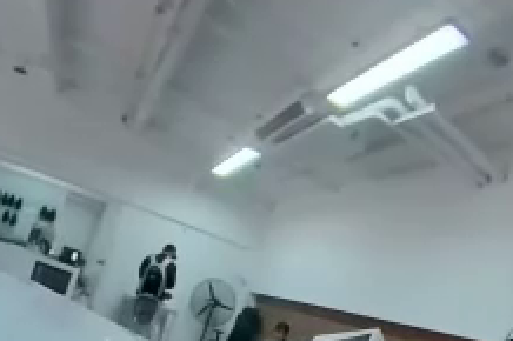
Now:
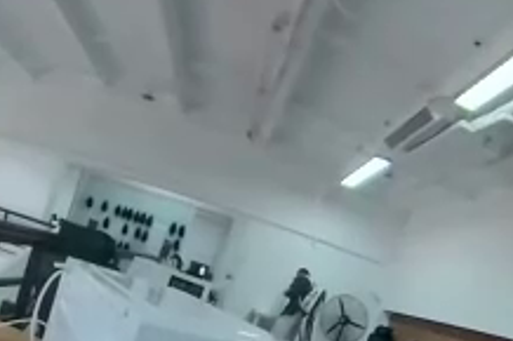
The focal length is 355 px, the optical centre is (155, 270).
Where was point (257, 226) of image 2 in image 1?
[129, 212]
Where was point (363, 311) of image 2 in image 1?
[231, 294]
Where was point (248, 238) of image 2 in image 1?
[119, 223]
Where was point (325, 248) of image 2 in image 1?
[195, 233]
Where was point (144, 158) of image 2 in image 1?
[14, 137]
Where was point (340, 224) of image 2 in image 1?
[209, 211]
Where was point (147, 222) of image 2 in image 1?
[16, 205]
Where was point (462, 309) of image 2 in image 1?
[325, 290]
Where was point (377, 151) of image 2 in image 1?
[248, 142]
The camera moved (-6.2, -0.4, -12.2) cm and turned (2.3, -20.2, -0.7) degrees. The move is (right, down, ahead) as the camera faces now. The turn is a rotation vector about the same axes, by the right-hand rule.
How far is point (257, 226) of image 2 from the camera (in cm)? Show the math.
In image 1: (129, 212)
Lens distortion: small
Corrected for the turn = (129, 212) rotated by (-2.3, 20.2, 0.7) degrees = (257, 225)
Disparity in y = 225 − 226 = -1 px, too small to triangulate
Depth by eye ≈ 530.5 cm
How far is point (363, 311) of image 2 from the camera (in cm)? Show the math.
In image 1: (231, 294)
Lens distortion: too large to triangulate
Depth by eye ≈ 486.8 cm
